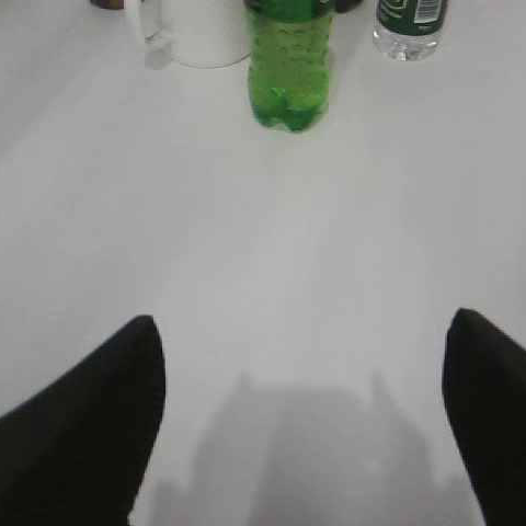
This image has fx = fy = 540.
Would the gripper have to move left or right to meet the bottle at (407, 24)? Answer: Right
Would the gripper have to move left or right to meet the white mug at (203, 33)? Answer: Left
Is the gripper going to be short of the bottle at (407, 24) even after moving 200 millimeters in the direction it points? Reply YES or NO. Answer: YES
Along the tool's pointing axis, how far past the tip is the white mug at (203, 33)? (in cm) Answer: Approximately 32.4 centimeters
